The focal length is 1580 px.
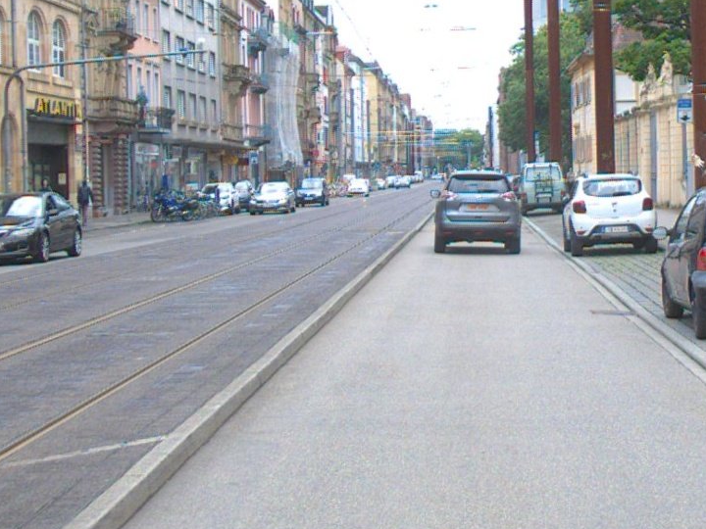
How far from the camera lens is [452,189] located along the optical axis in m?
32.3

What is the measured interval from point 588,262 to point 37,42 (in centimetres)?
3849

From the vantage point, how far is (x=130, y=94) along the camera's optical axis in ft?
257

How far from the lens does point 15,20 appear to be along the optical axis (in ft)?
192

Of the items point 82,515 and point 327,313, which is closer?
point 82,515

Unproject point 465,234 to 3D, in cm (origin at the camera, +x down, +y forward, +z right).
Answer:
(-57, 3229, 230)

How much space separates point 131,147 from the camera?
78.4 meters

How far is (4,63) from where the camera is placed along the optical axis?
57.9m

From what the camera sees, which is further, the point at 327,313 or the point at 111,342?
the point at 327,313

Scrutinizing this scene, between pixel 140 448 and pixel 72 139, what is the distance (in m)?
59.5

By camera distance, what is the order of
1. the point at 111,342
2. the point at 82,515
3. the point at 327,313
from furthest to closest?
the point at 327,313, the point at 111,342, the point at 82,515

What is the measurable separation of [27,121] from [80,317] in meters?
43.8

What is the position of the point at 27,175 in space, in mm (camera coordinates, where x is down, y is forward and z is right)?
(-3142, 59304, -11846)

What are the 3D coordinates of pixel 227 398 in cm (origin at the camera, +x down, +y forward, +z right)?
(82, 1041, -80)

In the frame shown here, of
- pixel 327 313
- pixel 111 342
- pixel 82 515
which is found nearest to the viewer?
pixel 82 515

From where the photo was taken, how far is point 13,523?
6760mm

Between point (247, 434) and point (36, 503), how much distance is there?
8.10 ft

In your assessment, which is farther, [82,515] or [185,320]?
[185,320]

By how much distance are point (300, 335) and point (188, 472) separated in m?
6.00

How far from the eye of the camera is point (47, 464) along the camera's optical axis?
8108 millimetres

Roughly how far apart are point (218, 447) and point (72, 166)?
58878 millimetres

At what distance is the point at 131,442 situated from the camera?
8.82 metres

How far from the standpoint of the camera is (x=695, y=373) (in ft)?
40.6
